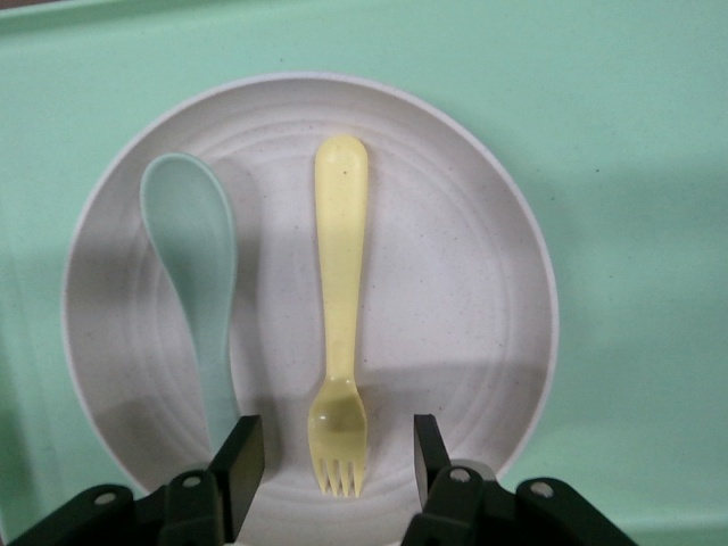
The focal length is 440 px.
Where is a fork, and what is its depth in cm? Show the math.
Pixel: (337, 418)
Edges: (337, 137), (337, 495)
Size in the image = 495 − 137 = 358 px
True size ≈ 15.6 cm
Distance from the camera = focal length × true size / size in the image = 440 × 15.6 / 358 = 19.2 cm
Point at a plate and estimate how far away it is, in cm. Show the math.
Pixel: (458, 313)
Edges: (64, 309), (556, 309)
Size in the image = 556 − 64 = 492 px
True size ≈ 19.4 cm
Distance from the camera = focal length × true size / size in the image = 440 × 19.4 / 492 = 17.3 cm
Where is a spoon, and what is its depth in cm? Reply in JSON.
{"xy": [188, 218], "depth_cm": 17.0}
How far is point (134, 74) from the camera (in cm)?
19.0
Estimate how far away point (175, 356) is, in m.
0.191
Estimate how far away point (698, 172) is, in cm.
18.4
